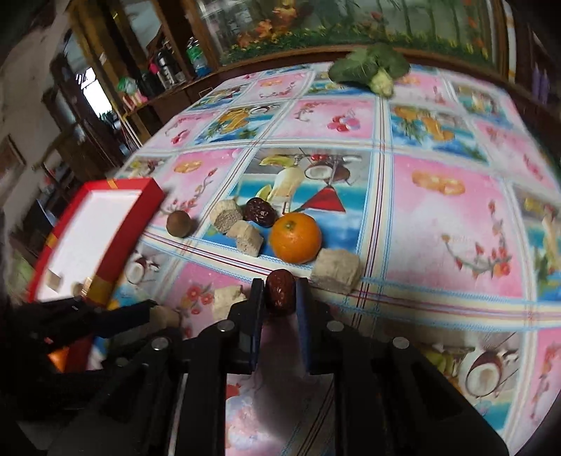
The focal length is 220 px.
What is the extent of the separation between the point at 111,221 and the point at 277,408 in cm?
29.1

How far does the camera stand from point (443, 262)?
0.110 metres

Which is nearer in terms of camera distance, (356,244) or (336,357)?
(336,357)

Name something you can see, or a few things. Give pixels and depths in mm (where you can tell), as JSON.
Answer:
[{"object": "box", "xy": [102, 239], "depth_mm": 215}, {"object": "window", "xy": [93, 91]}, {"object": "leafy greens", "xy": [372, 68], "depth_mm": 239}]

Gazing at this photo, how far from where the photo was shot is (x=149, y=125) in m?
1.658

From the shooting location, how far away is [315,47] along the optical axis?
32.81 inches

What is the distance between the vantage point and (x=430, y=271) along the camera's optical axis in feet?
0.361

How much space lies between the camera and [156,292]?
0.154 metres

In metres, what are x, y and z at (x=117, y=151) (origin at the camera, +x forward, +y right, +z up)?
(2.702, -2.701, 1.339)

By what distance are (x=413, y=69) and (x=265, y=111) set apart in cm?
33.5

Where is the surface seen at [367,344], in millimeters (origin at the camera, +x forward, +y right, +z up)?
(66, 33, -41)

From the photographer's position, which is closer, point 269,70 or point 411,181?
point 411,181

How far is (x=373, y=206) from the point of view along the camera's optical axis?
0.492 ft

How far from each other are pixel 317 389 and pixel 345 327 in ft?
0.160

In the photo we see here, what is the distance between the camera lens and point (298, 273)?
136 millimetres

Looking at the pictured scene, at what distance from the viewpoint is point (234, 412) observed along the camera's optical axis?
0.295 feet

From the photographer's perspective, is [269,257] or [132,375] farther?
[269,257]

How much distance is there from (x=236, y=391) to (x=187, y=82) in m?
1.643
